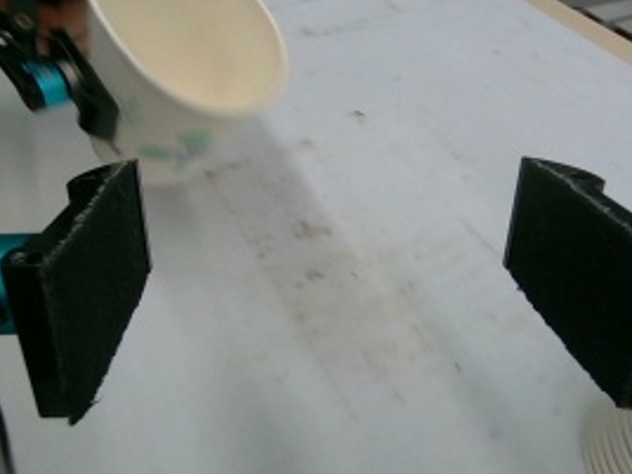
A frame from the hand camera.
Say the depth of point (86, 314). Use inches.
About 3.1 in
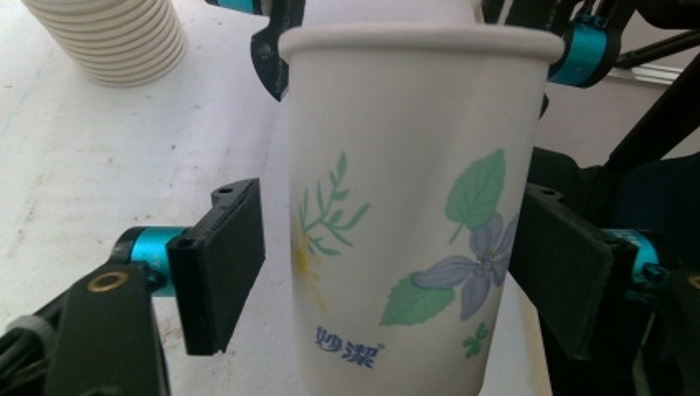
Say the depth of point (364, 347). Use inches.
About 2.8 in
